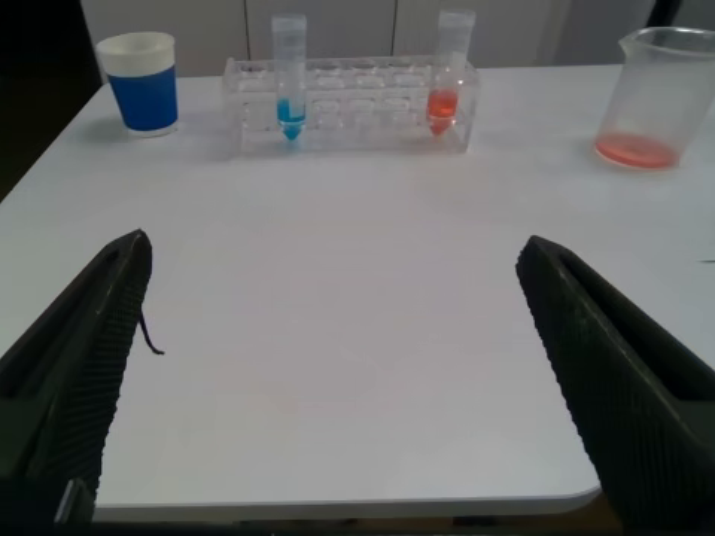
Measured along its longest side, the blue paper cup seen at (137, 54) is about 0.107 m.
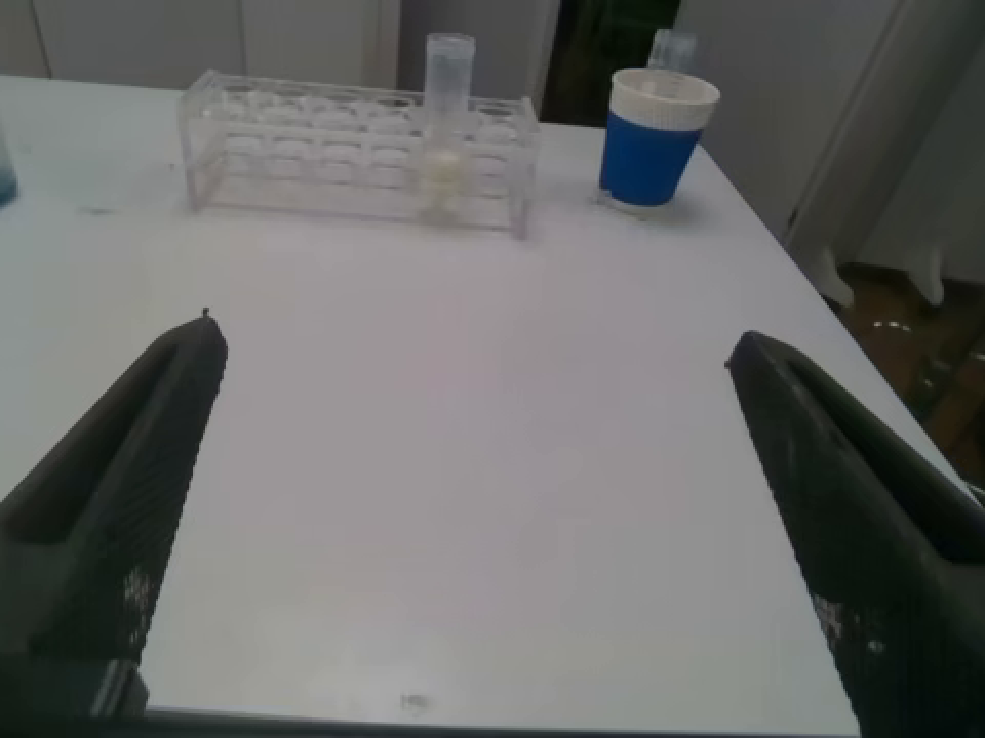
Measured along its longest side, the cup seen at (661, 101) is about 0.098 m.
